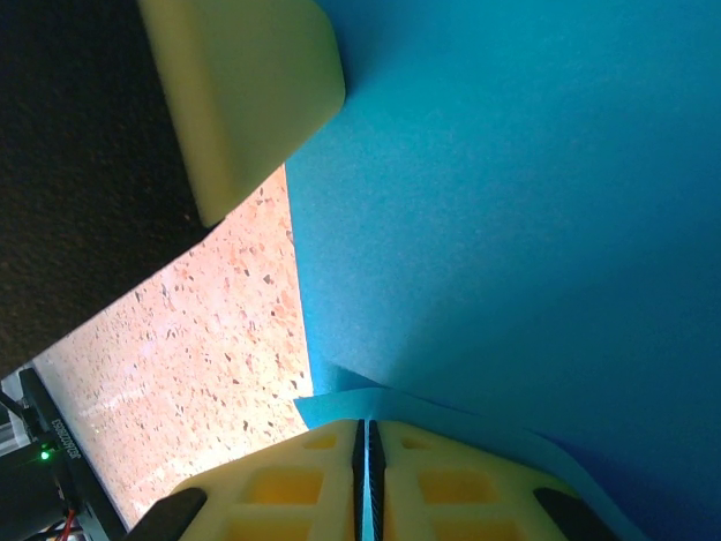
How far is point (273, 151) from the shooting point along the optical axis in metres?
0.059

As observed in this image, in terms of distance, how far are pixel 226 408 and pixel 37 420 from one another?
338 millimetres

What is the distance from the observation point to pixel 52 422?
1.145ft

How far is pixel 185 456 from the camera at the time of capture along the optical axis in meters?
0.179

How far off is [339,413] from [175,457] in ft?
0.405

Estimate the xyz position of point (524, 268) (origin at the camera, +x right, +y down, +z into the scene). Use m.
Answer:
(0.023, 0.000, 0.063)

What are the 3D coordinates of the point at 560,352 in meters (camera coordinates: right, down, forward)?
(0.028, 0.011, 0.062)

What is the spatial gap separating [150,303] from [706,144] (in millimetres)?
166

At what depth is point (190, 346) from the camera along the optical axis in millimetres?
149

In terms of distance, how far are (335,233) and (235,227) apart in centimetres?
3.7

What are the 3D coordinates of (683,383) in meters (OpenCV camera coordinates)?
(0.039, 0.013, 0.053)

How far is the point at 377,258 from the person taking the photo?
82mm

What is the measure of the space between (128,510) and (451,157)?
1.009 feet

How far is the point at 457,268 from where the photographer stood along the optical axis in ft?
0.232

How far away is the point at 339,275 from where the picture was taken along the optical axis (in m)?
0.090

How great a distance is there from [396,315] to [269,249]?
3.9cm

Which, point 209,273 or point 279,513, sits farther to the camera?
point 209,273

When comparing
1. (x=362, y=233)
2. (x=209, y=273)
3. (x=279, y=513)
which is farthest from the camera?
(x=209, y=273)

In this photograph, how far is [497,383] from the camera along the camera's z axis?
70 millimetres

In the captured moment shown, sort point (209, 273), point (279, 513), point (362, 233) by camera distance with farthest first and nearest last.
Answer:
point (209, 273) > point (362, 233) > point (279, 513)

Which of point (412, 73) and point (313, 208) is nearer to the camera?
point (412, 73)

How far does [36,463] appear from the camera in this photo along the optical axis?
0.324 metres

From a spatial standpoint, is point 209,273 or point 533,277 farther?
point 209,273
